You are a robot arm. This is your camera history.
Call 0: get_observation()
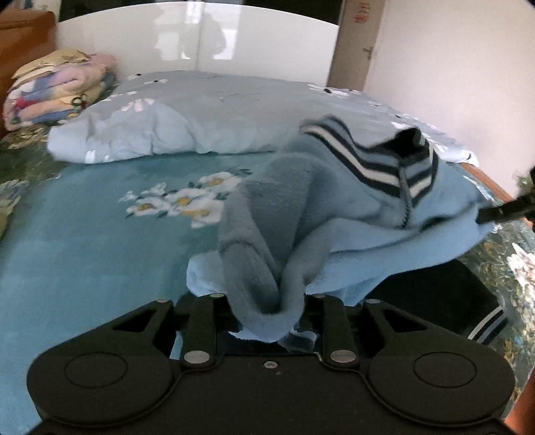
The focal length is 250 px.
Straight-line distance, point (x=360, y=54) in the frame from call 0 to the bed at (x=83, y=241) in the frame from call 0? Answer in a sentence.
The vector from point (x=360, y=54) in the frame from call 0 to the bed at (x=83, y=241) in the frame from call 0 has a length of 338.1 cm.
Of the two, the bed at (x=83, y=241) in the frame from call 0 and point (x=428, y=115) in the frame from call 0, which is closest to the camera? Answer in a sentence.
Looking at the bed at (x=83, y=241) in the frame from call 0 and point (x=428, y=115) in the frame from call 0, what sits nearer the lens is the bed at (x=83, y=241) in the frame from call 0.
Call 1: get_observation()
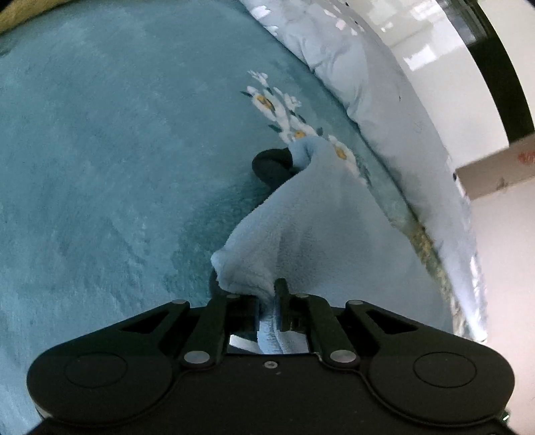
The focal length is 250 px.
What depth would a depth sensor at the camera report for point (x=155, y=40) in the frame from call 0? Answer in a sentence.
The distance between the camera and point (x=155, y=40) in the frame from call 0 comes out to 115.8 cm.
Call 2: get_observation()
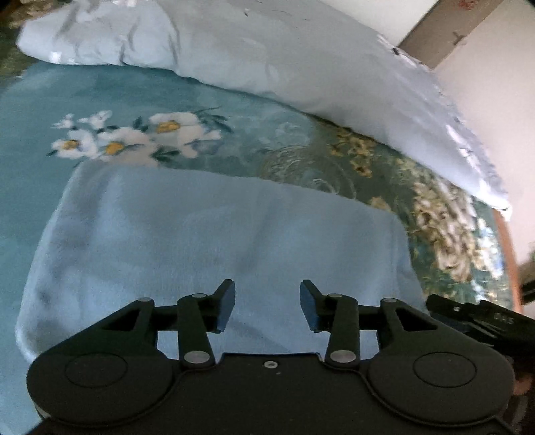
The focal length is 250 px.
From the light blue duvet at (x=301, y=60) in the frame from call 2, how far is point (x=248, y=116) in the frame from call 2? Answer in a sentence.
The straight-line distance between the light blue duvet at (x=301, y=60) in the frame from call 2 and point (x=248, y=116) in the frame from call 2 is 15.3 cm.
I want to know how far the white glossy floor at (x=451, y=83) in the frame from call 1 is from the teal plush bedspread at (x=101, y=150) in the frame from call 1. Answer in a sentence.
The distance from the white glossy floor at (x=451, y=83) in the frame from call 1 to the teal plush bedspread at (x=101, y=150) in the frame from call 1 is 184.0 cm.
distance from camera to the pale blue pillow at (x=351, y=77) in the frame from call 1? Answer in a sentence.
The camera sees the pale blue pillow at (x=351, y=77) in the frame from call 1 at a depth of 36.4 cm.
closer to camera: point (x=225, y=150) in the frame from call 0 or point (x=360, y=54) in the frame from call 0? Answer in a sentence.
Comparing how far point (x=225, y=150) in the frame from call 0 and point (x=360, y=54) in the frame from call 0 are from the camera, the nearer is point (x=225, y=150) in the frame from call 0.
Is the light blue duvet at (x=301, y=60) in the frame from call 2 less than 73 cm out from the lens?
yes
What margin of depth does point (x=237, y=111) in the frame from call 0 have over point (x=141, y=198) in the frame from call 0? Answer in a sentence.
From the viewpoint, point (x=237, y=111) in the frame from call 0 is farther than point (x=141, y=198) in the frame from call 0 by approximately 19.4 cm.
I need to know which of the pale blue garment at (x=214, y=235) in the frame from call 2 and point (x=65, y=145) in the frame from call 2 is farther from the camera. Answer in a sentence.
Of the pale blue garment at (x=214, y=235) in the frame from call 2 and point (x=65, y=145) in the frame from call 2, the one with the larger depth is point (x=65, y=145) in the frame from call 2.
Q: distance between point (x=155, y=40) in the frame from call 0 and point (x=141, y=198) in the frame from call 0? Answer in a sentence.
The distance of point (x=155, y=40) in the frame from call 0 from point (x=141, y=198) in the frame from call 0 is about 148.7 cm.
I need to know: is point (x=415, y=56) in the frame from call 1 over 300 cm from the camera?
no
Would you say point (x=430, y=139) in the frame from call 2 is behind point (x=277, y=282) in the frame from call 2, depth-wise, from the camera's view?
yes
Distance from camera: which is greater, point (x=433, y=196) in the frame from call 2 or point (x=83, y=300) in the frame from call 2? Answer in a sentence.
For point (x=433, y=196) in the frame from call 2 versus point (x=83, y=300) in the frame from call 2, the deeper object is point (x=433, y=196) in the frame from call 2.
